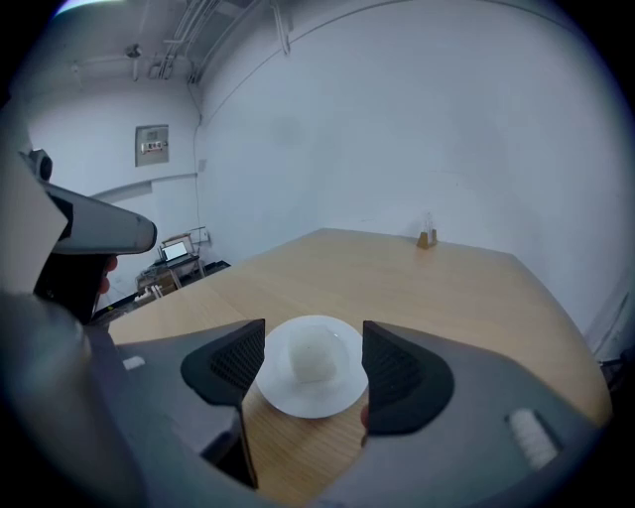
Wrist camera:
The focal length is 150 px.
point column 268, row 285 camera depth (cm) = 36.9
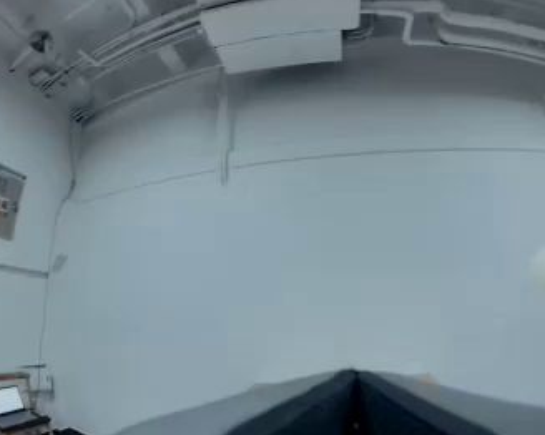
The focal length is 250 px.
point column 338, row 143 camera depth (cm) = 152.8
